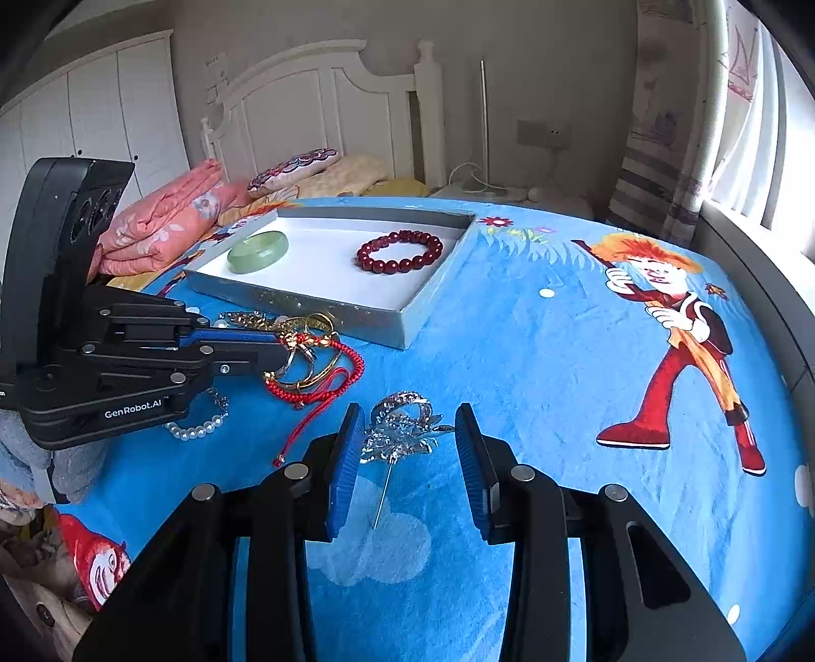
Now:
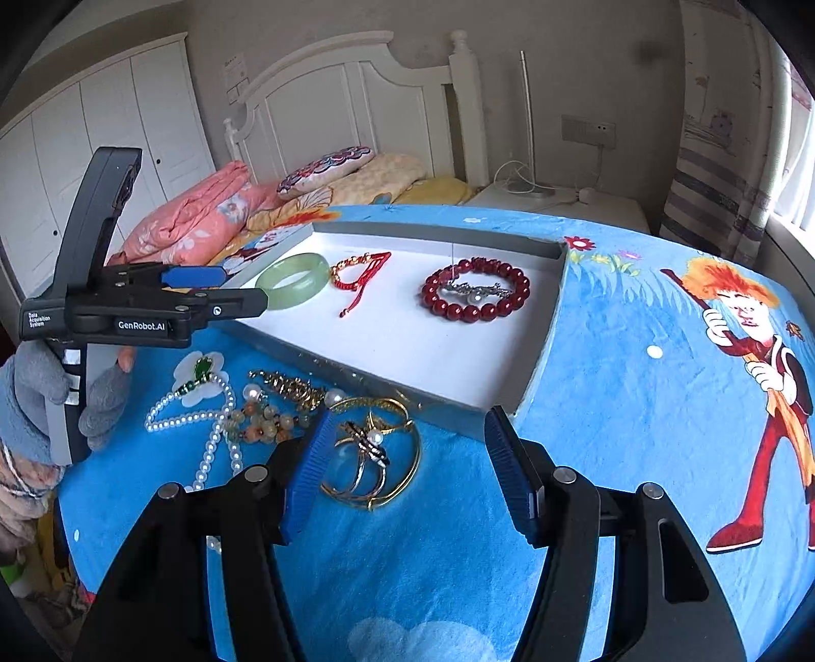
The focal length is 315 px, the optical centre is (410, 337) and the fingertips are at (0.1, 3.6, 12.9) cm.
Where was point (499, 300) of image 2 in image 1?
[414, 256]
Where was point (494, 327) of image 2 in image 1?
[408, 275]
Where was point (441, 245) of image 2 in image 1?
[378, 223]
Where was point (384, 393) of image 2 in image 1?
[316, 310]
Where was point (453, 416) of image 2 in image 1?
[368, 331]
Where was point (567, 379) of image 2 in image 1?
[462, 308]
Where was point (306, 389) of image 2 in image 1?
[262, 319]
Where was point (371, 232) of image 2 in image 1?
[323, 216]
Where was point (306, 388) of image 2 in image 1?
[261, 319]
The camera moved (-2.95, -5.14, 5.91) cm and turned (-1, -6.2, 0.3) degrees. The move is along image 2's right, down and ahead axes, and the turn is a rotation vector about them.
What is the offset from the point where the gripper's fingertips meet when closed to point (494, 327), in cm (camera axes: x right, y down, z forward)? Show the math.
Match in image 1: (408, 275)
Lens distortion: small
With the camera's turn undone = (408, 275) rotated by (1, 6.2, -0.3) degrees = (442, 269)
Parallax in y = 269 - 327 = -58 px
Pixels from centre = 269 - 337 = -68 px
Depth = (focal length * move down - pixels from centre * move ahead) / parallax = (315 * (-5.14) - (-68) * 5.91) / (-58) = (-1619.1 - (-401.88)) / (-58) = -1217.22 / (-58) = 21.0 cm
Right of the camera ~ 5.8 cm
Down from the camera ~ -0.7 cm
From the fingertips = (right, down, depth) - fingertips = (5.8, -0.7, 21.0) - (0.1, 3.6, 12.9) = (5.7, -4.3, 8.1) cm
Is that point where the fingertips would close? no
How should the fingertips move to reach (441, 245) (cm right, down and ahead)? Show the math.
Match in image 1: (378, 223)
Lens distortion: too large to triangulate
Depth by eye ~ 28.5 cm
Right of the camera ~ 3.0 cm
Down from the camera ~ -8.6 cm
From the fingertips = (right, down, depth) - fingertips = (3.0, -8.6, 28.5) - (0.1, 3.6, 12.9) = (2.9, -12.2, 15.6) cm
Is that point where the fingertips would close? no
